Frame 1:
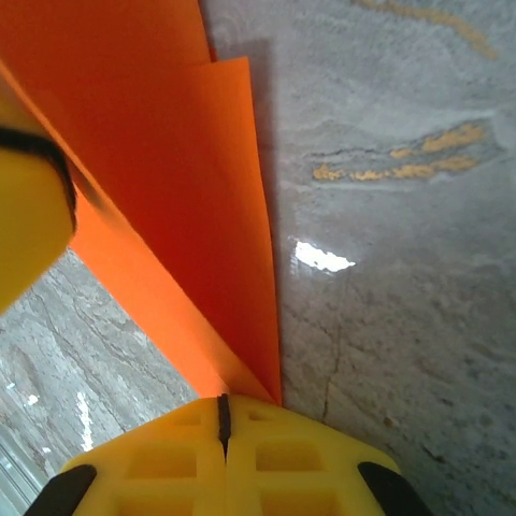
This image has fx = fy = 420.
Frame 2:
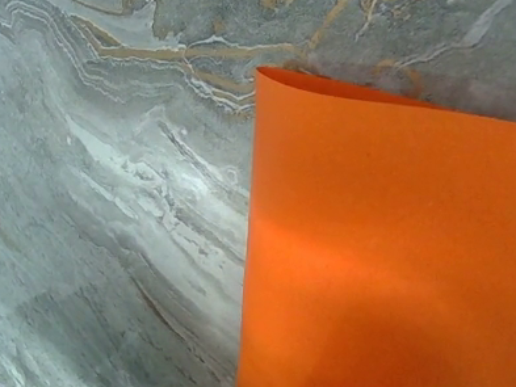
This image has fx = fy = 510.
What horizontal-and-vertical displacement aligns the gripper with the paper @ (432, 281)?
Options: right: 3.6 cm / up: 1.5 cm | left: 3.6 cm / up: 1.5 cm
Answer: right: 3.6 cm / up: 1.5 cm
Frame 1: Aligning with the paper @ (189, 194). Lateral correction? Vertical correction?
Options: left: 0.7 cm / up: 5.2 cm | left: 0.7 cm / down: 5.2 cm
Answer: left: 0.7 cm / up: 5.2 cm
